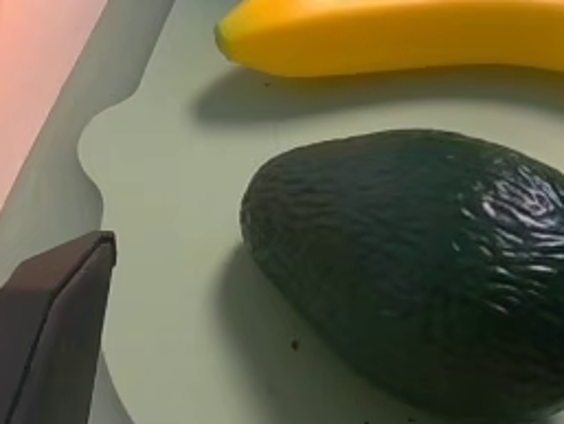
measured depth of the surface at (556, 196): 15.4 cm.
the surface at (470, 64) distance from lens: 25.5 cm.
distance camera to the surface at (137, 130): 24.3 cm.
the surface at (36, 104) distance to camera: 25.4 cm.
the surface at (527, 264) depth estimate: 14.7 cm.
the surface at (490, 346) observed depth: 14.9 cm.
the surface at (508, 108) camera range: 24.5 cm.
